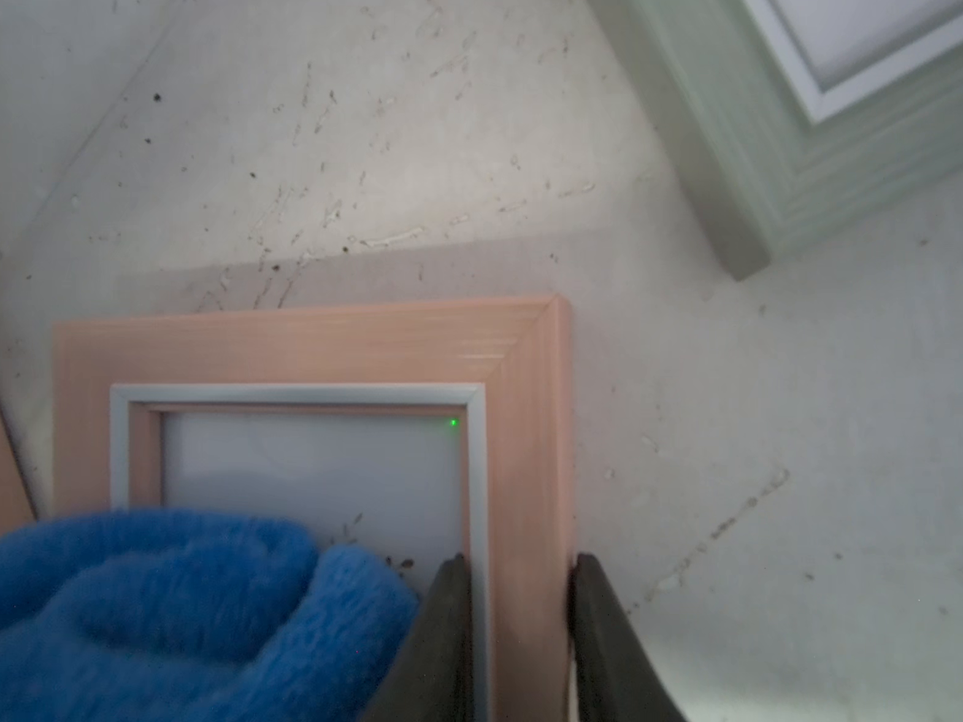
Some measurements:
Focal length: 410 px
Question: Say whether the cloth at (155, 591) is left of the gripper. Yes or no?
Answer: yes

